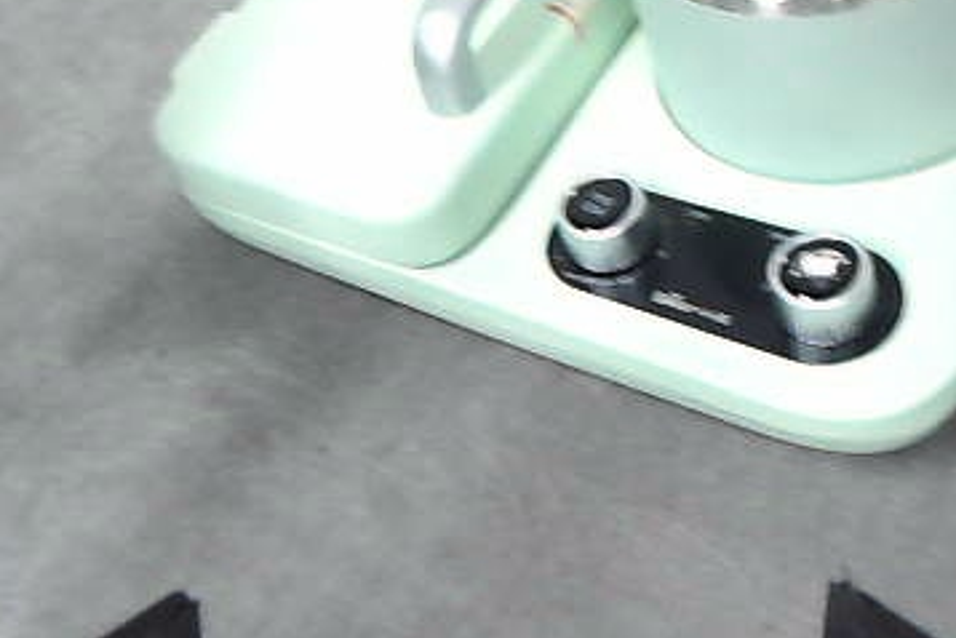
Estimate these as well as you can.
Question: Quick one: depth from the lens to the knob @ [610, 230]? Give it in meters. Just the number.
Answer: 0.429

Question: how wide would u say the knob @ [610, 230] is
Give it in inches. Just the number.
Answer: 1.3

